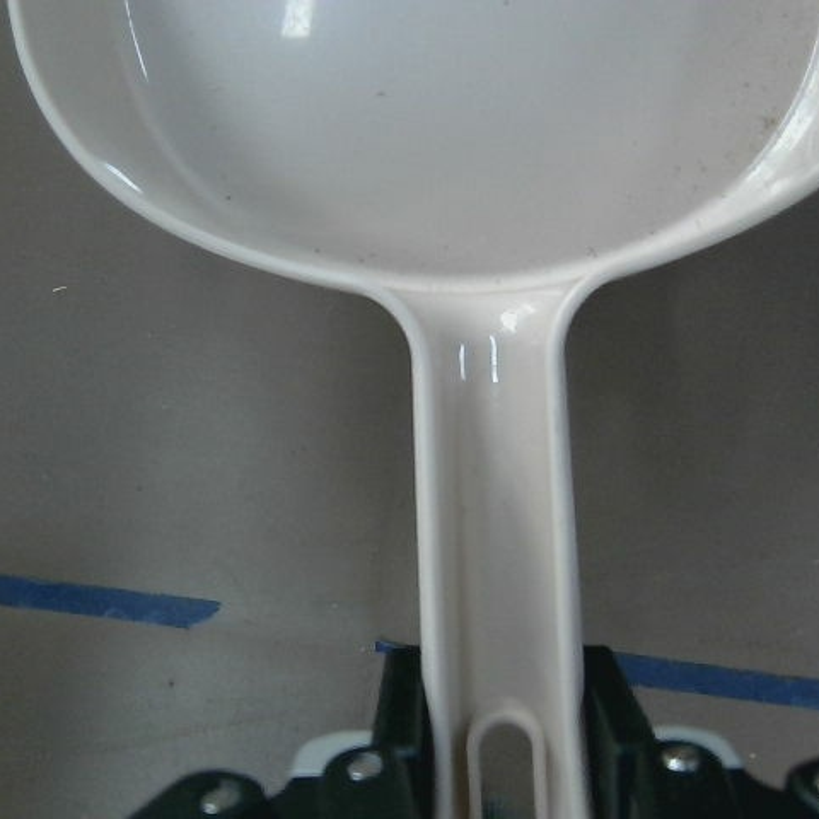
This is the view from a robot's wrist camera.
hand-frame displacement to the handle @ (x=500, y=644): right by 0.0 inches, up by 0.6 inches and back by 0.3 inches
